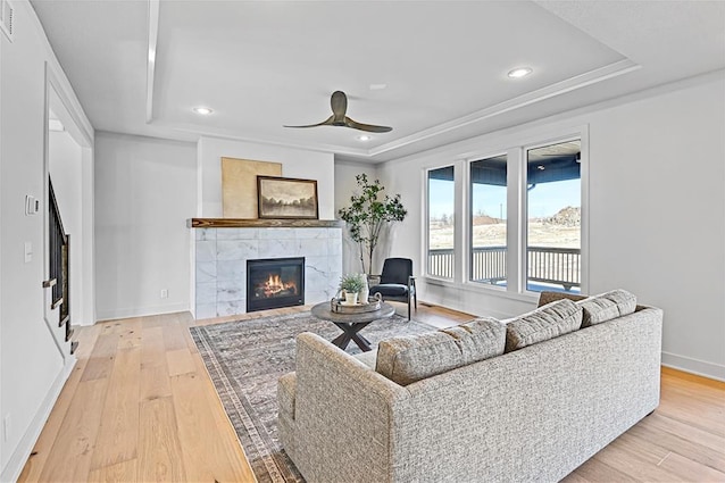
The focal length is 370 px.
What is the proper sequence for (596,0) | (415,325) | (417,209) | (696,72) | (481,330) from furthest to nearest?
(417,209), (415,325), (696,72), (596,0), (481,330)

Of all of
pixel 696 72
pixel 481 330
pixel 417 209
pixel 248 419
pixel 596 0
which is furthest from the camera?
pixel 417 209

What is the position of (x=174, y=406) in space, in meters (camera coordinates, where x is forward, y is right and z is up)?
(2.57, -1.31, -1.14)

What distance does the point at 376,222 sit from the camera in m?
6.73

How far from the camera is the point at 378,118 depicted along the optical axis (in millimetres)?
4509

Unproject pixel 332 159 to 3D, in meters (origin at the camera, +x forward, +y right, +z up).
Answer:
(6.10, -0.50, 1.35)

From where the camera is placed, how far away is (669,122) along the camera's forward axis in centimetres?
324

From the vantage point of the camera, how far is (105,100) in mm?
3631

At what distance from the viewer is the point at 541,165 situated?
446cm

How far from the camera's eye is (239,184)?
5.28 m

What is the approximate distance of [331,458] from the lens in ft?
5.02

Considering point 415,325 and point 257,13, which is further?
point 415,325

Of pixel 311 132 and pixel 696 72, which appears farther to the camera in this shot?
pixel 311 132

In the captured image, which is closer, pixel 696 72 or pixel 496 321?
pixel 496 321

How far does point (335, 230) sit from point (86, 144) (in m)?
3.42

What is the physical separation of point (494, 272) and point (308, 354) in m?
3.93

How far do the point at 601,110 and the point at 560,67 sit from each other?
0.97m

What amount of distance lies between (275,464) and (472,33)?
2.94 metres

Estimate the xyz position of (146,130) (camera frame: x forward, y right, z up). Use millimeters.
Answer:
(4716, -2761, 1422)

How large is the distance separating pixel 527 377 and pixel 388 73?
2.66m

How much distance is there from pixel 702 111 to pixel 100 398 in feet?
17.1

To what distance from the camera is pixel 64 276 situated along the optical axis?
3.40 metres

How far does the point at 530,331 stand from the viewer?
1.71 metres
